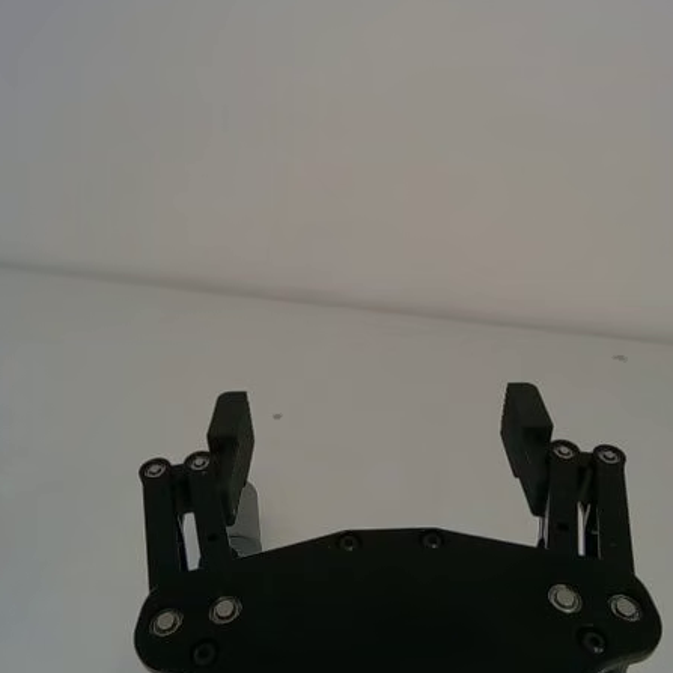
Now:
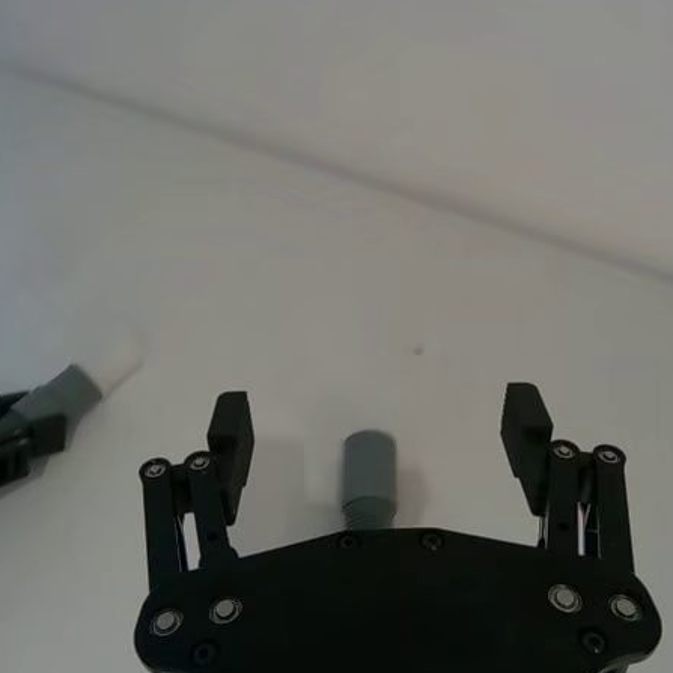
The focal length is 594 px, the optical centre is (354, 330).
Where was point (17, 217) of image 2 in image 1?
out of view
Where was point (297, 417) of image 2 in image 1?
hidden
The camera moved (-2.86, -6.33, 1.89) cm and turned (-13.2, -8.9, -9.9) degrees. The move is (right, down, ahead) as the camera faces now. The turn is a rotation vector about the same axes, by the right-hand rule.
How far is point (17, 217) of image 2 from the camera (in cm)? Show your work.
Same point in image 1: out of view, so can't triangulate
Depth ≈ 47.8 cm
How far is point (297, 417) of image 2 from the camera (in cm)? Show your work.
Same point in image 1: hidden, so can't triangulate
Depth ≈ 35.3 cm
